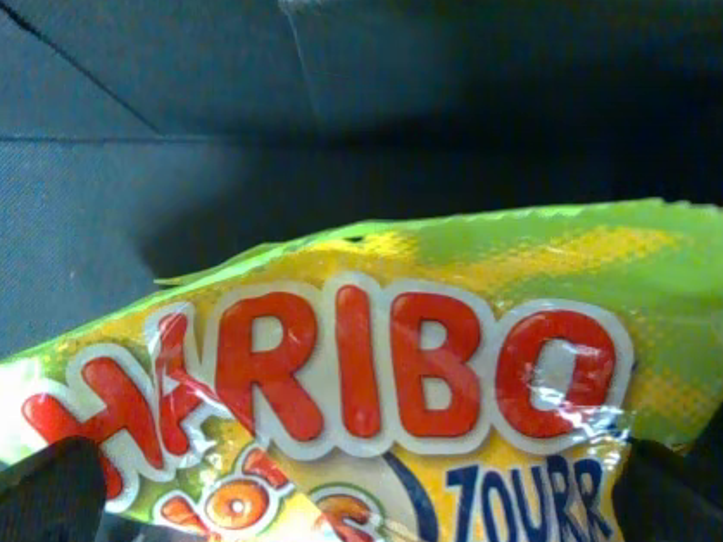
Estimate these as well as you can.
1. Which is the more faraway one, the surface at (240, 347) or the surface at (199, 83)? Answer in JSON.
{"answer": "surface at (199, 83)"}
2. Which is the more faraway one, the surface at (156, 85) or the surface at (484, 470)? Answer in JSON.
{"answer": "surface at (156, 85)"}
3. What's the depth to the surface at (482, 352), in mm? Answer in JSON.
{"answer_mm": 80}
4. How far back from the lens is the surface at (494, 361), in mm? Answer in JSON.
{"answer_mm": 81}
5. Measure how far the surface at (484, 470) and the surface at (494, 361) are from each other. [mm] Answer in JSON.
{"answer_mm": 17}
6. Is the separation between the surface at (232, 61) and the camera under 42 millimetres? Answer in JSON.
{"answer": false}
